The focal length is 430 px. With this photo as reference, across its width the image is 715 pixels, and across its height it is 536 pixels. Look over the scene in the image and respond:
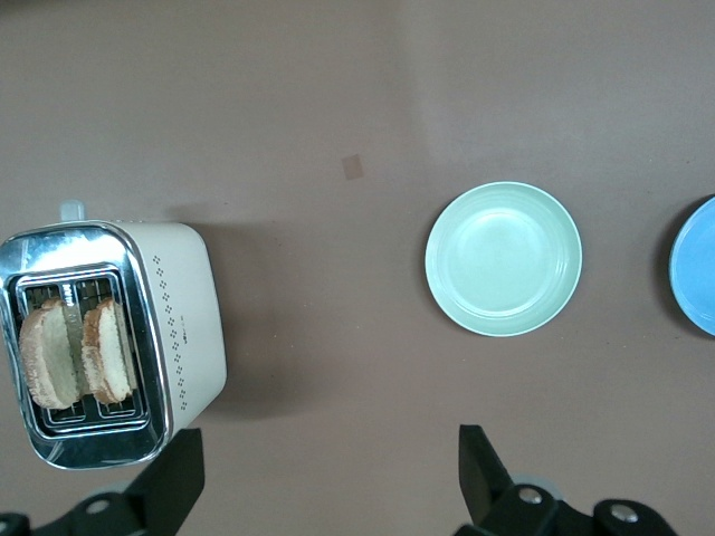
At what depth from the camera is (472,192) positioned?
0.55 meters

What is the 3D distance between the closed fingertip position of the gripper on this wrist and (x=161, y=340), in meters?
0.32

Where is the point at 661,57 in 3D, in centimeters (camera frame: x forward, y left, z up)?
(54.1, -37.9, 27.2)

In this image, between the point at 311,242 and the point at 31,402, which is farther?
the point at 311,242

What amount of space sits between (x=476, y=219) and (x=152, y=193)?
1.425 ft

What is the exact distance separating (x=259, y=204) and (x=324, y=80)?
18.2 cm

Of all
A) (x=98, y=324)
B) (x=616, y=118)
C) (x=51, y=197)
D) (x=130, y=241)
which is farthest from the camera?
(x=51, y=197)

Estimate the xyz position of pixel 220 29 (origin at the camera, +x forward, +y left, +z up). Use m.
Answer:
(0.558, 0.182, 0.316)

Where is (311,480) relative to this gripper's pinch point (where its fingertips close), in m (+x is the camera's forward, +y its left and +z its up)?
(0.454, 0.061, -0.236)

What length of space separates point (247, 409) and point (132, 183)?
348 mm

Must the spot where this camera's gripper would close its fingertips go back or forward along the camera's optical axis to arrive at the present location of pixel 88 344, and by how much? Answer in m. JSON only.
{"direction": "forward", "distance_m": 0.219}

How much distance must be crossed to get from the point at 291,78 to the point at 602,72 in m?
0.40

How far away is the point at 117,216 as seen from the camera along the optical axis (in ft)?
1.93

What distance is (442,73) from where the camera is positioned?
0.55m

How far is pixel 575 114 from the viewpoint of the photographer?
0.55 metres

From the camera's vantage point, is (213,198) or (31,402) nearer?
(31,402)

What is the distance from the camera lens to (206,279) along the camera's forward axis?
1.809 feet

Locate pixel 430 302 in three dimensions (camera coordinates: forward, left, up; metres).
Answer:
(0.585, -0.094, -0.039)

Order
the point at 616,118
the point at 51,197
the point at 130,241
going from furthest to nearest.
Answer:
the point at 51,197 → the point at 616,118 → the point at 130,241

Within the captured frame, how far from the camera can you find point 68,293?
16.36 inches

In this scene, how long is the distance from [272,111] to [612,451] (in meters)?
0.66

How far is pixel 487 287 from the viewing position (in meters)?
0.57

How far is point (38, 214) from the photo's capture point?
1.941 feet

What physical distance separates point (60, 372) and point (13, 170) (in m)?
0.35

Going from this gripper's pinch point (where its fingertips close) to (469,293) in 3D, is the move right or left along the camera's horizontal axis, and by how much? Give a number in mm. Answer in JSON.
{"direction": "right", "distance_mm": 154}

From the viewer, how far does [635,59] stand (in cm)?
54.3

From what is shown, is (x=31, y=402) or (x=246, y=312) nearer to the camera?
(x=31, y=402)
